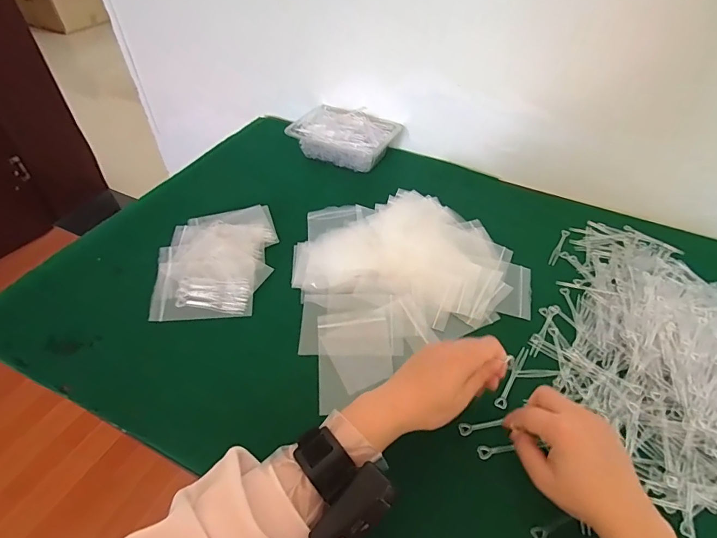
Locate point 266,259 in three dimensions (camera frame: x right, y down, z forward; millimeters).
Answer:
(-124, -13, 586)

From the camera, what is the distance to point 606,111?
62.4 cm

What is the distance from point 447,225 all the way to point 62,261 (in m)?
0.514

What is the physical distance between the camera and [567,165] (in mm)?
670

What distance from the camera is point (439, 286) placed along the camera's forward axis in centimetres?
53.6

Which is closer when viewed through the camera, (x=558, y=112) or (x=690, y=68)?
(x=690, y=68)

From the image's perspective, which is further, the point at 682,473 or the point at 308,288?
the point at 308,288

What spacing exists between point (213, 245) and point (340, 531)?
1.288 ft

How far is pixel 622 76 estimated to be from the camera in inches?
23.75

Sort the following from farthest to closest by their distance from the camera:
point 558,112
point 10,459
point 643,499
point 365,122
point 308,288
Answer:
point 10,459, point 365,122, point 558,112, point 308,288, point 643,499

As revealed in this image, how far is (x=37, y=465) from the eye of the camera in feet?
3.931

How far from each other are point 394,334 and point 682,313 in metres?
0.339

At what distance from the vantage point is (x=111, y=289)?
56.3cm

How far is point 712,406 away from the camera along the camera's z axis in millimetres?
412

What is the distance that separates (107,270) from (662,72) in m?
0.796

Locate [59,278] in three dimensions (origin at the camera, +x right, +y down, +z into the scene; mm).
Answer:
(-375, 12, 553)

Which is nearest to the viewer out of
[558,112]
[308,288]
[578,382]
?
[578,382]

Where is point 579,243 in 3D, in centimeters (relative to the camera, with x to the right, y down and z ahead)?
(32.4, -3.7, 60.7)

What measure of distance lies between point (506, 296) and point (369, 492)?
305mm

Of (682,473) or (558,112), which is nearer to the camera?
(682,473)

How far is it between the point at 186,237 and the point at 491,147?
1.680 ft

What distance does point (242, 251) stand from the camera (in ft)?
1.904

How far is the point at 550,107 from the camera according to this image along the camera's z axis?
0.668 m
